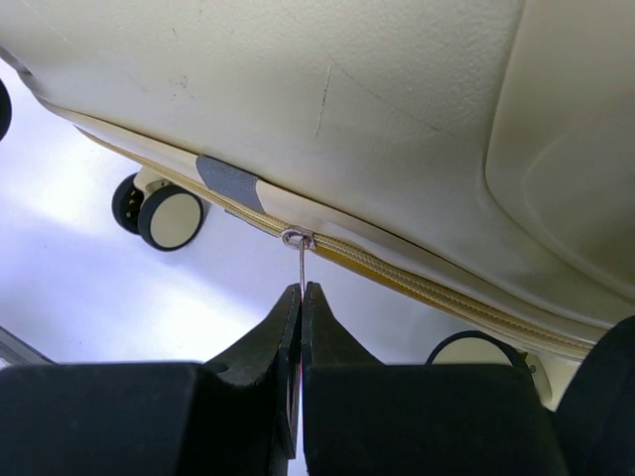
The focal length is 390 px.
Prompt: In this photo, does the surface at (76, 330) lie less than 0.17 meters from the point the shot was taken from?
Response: No.

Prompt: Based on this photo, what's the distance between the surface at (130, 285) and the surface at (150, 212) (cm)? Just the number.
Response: 8.3

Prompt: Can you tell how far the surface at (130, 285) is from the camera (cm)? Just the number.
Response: 34.0

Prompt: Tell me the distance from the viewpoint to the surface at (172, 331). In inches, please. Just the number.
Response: 12.3

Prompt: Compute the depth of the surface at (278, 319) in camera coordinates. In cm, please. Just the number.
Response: 10.4

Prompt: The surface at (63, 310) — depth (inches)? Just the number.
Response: 14.1

